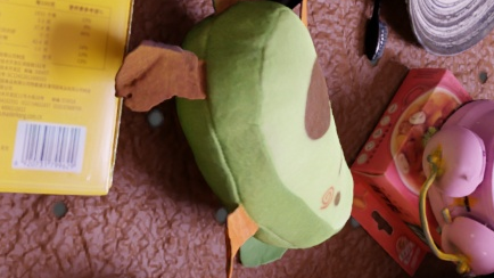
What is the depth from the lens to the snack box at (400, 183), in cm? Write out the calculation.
Edges: (447, 70), (392, 258)
Actual span across the view ≈ 15.3 cm
Span in pixels = sqrt((447 - 392)^2 + (258 - 70)^2) = 196 px
Focal length ≈ 1040 px
Depth = focal length * actual span / span in pixels = 1040 * 15.3 / 196 = 81.2 cm
